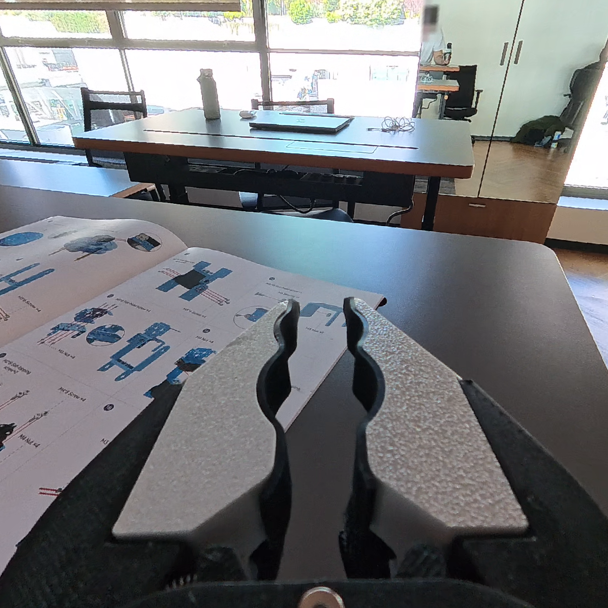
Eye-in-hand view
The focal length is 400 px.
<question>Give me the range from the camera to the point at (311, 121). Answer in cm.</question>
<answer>The camera is 150.4 cm from the point at (311, 121).</answer>
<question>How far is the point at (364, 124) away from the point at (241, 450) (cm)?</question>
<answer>It's about 164.1 cm.</answer>
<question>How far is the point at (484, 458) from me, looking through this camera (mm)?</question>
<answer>About 71 mm.</answer>
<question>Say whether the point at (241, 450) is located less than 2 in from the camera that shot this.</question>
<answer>no</answer>
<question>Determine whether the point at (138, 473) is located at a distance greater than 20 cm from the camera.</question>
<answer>no</answer>
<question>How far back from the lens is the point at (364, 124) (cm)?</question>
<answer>The camera is 154.4 cm from the point at (364, 124).</answer>
